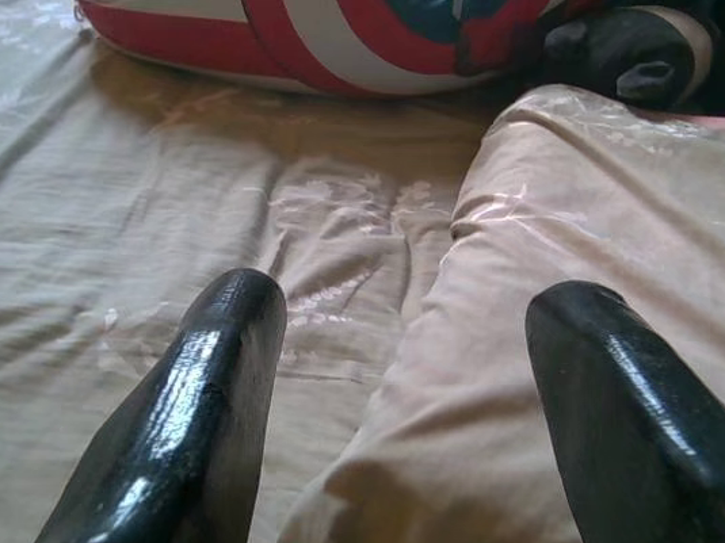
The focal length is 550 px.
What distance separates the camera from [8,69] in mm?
686

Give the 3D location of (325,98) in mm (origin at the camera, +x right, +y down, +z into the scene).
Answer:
(-48, -228, 726)

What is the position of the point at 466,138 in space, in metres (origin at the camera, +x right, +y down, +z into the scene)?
(0.132, -0.167, 0.694)

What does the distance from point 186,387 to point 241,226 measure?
1.658 ft

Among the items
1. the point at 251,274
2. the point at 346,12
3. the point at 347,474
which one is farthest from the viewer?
the point at 346,12

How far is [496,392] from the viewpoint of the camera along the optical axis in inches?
12.65

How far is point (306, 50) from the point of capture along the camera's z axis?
0.65m

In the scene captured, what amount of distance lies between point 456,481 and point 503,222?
0.24 m

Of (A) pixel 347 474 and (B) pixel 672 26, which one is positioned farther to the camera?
(B) pixel 672 26

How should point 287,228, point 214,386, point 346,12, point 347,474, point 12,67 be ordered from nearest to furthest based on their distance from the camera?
point 214,386 < point 347,474 < point 287,228 < point 346,12 < point 12,67

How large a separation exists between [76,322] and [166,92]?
368 mm

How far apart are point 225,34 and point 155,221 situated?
0.26 metres

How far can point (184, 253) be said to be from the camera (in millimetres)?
517

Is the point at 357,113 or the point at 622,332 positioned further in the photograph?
the point at 357,113

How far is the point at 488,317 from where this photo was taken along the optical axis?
37.3 cm

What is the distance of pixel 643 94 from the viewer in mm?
607

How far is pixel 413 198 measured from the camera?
63.1cm

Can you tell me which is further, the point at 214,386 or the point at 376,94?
the point at 376,94

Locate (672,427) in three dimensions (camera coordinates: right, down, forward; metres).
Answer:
(0.036, 0.018, 0.062)

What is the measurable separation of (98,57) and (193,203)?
12.58 inches

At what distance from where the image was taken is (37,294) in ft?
1.51

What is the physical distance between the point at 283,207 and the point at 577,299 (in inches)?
20.22

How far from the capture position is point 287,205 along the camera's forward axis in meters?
0.59
